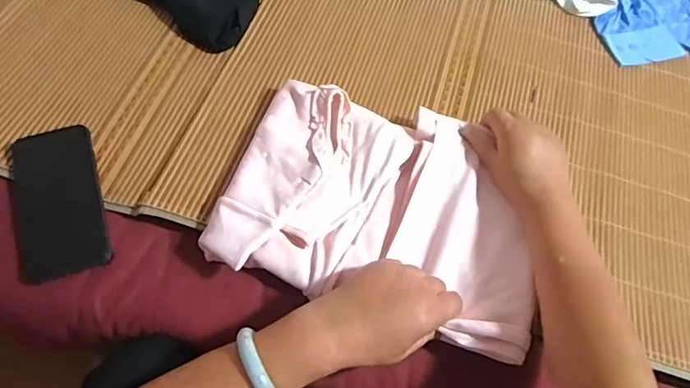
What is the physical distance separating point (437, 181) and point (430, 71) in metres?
0.186

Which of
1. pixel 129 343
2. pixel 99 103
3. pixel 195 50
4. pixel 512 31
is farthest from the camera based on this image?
pixel 512 31

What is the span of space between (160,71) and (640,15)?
701 millimetres

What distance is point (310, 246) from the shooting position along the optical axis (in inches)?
19.32

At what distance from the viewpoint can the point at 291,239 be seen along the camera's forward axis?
490 mm

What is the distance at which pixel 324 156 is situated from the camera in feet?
1.732

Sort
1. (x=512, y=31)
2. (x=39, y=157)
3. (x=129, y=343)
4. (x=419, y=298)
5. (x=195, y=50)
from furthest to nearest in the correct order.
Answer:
(x=512, y=31) → (x=195, y=50) → (x=39, y=157) → (x=129, y=343) → (x=419, y=298)

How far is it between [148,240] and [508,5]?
0.595 m

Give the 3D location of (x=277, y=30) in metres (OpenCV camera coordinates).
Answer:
(-0.090, -0.217, 0.647)

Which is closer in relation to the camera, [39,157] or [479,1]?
[39,157]

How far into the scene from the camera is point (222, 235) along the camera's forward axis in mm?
477

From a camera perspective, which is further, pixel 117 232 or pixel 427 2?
pixel 427 2

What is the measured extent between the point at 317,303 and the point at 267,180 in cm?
16.0

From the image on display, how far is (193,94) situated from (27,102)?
183 mm

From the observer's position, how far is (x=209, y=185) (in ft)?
1.747

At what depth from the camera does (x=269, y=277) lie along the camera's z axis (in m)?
0.491

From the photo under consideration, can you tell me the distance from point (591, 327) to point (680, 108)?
43.8cm

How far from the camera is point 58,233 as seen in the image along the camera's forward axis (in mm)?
492

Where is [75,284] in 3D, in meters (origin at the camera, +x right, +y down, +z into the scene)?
(-0.270, 0.090, 0.487)

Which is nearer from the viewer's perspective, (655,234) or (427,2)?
(655,234)

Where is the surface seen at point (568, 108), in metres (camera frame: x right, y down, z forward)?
(0.292, -0.111, 0.636)

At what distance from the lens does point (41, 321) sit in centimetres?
48.5

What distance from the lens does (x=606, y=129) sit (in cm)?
63.2
